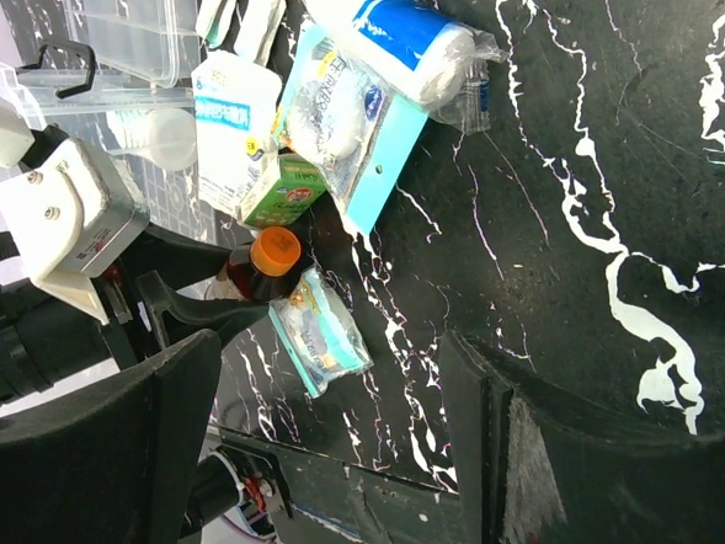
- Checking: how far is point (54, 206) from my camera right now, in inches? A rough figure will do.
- Depth: 7 in.
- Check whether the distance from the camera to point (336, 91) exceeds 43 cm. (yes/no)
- No.
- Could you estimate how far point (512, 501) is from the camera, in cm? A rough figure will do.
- It's about 9 cm away.
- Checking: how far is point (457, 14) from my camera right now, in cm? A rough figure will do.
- It's 20 cm away.
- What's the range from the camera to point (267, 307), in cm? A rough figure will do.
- It's roughly 33 cm from the lens.
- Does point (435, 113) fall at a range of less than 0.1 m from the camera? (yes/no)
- No.
